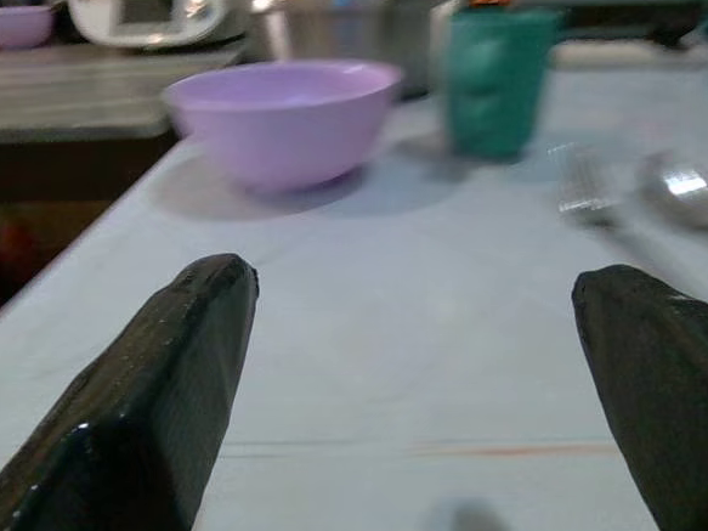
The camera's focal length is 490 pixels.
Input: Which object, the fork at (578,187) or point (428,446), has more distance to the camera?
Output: fork at (578,187)
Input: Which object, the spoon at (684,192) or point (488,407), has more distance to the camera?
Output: spoon at (684,192)
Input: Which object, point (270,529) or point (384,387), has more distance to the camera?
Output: point (384,387)
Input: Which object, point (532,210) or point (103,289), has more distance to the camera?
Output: point (532,210)
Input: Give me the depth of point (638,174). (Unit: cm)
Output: 31.9
